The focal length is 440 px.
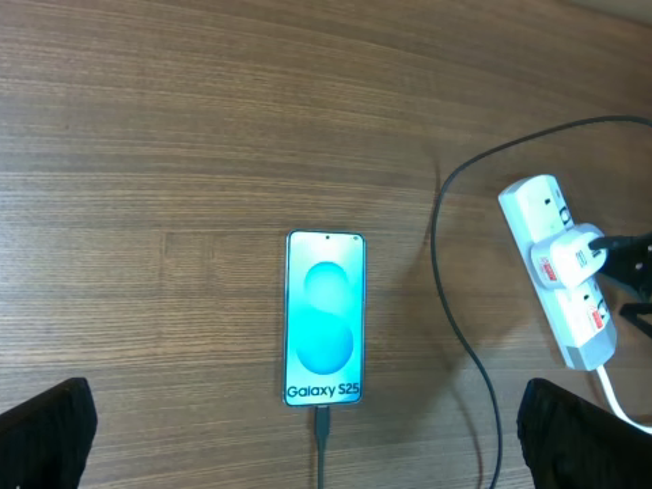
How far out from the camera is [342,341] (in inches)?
14.89

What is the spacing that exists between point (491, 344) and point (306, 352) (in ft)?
0.65

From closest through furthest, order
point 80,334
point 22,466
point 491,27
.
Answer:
1. point 22,466
2. point 80,334
3. point 491,27

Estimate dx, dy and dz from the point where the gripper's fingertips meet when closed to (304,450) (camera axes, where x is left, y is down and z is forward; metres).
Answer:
(0.014, 0.139, 0.274)

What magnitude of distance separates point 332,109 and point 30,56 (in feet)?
0.79

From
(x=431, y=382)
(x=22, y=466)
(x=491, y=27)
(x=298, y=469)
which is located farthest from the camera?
(x=491, y=27)

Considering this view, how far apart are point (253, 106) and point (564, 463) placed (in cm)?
34.8

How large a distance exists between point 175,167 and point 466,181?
10.97 inches

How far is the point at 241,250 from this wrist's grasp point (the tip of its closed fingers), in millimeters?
276

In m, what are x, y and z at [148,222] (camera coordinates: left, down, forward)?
(0.138, -0.018, 0.338)

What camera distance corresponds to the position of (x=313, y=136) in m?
0.39

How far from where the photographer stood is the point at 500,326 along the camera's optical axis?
449 millimetres

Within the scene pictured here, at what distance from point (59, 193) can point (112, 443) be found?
18.9 centimetres

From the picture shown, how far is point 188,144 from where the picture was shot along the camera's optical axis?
0.35m

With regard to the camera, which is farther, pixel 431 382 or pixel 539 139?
pixel 539 139

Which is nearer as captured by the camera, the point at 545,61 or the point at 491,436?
the point at 491,436

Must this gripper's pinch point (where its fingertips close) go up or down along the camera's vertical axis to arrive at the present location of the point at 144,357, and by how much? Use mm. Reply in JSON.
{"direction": "down", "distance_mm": 52}

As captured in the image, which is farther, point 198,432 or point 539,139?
point 539,139

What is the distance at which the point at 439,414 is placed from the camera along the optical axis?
0.42 metres

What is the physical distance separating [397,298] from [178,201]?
0.21m

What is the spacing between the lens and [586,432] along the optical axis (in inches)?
2.97

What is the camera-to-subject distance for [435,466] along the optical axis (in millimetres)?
412

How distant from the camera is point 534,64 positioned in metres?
0.49

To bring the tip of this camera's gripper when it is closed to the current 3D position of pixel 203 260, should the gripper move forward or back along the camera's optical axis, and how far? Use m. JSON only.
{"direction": "forward", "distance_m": 0.255}

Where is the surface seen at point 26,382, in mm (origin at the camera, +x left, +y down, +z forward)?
(211, 97, 301)

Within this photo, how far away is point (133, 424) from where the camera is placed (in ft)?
1.06

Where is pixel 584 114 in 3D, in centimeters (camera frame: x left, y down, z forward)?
(-29.7, -14.9, 51.2)
